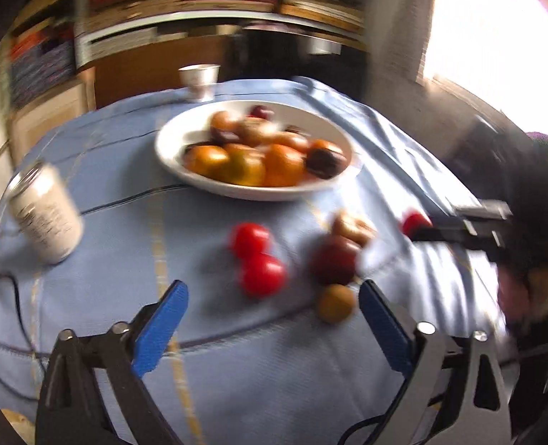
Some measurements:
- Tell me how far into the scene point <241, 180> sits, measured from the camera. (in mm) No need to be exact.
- Roughly 184 millimetres.
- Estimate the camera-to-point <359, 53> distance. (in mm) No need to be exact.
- Roughly 1124 millimetres.
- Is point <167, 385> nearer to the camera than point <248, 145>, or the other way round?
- Point <167, 385>.
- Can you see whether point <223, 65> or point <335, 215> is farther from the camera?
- Point <223, 65>.
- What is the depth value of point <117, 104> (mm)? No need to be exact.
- Roughly 401 millimetres.
